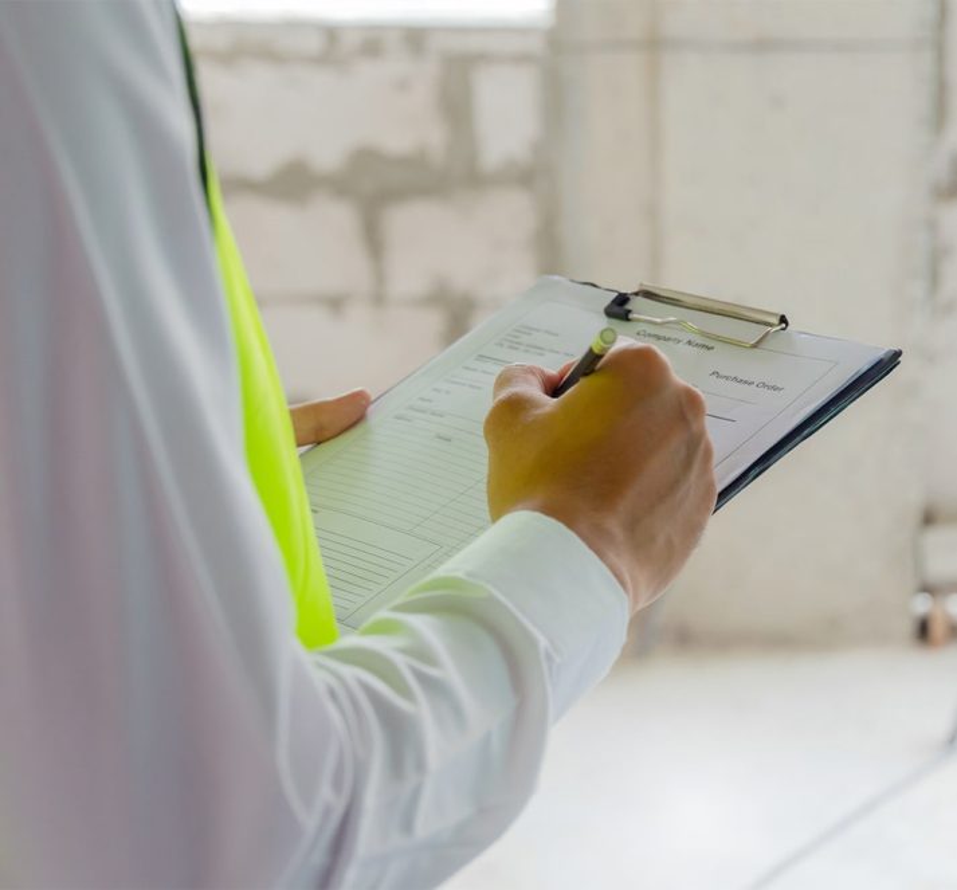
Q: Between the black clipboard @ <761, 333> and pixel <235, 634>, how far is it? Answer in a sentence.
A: A straight line from pixel <235, 634> to the black clipboard @ <761, 333> would be 49.3 cm long.
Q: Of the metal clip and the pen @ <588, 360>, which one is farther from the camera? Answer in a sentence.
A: Between the pen @ <588, 360> and the metal clip, the more distant from the lens is the metal clip.
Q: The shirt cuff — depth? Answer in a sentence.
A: As far as I can tell, the shirt cuff is 99.9 cm from the camera.
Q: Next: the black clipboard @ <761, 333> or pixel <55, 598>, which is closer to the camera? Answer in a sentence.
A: Between pixel <55, 598> and the black clipboard @ <761, 333>, the nearer to the camera turns out to be pixel <55, 598>.
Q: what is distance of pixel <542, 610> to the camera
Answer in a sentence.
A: As far as I can tell, pixel <542, 610> is 99.6 cm from the camera.
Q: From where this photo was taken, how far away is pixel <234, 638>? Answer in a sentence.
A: From where the picture was taken, pixel <234, 638> is about 89.4 cm away.
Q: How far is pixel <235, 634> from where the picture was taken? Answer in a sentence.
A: The distance between the lens and pixel <235, 634> is 89.5 cm.
